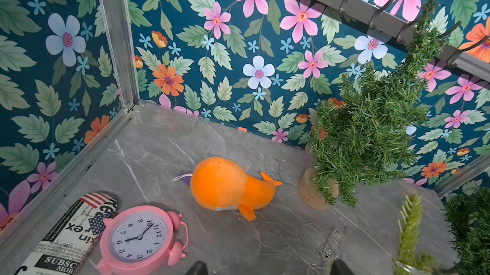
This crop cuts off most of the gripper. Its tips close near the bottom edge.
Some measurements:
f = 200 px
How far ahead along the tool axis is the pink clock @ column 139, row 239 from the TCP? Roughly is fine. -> 18 cm
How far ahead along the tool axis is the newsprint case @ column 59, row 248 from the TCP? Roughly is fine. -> 14 cm
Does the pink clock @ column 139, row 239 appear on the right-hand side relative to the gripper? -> nope
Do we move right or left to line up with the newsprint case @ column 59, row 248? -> left
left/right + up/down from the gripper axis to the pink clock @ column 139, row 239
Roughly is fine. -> left by 22 cm and down by 18 cm
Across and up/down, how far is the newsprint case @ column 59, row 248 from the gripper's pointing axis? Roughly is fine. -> left by 32 cm and down by 16 cm
